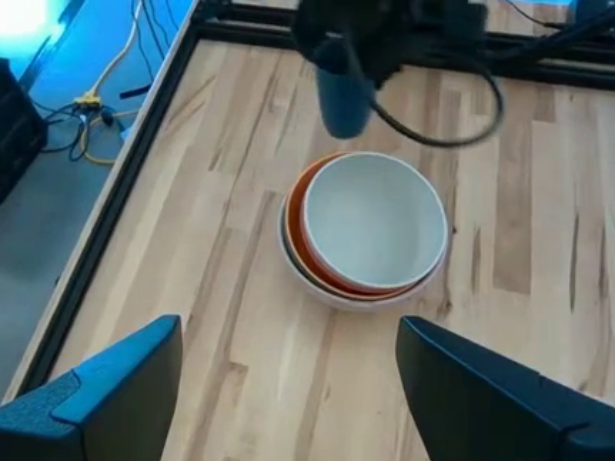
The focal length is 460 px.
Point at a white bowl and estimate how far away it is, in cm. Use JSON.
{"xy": [374, 213], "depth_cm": 50.8}
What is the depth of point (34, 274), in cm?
159.0
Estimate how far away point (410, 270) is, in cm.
47.7
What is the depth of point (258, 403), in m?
0.53
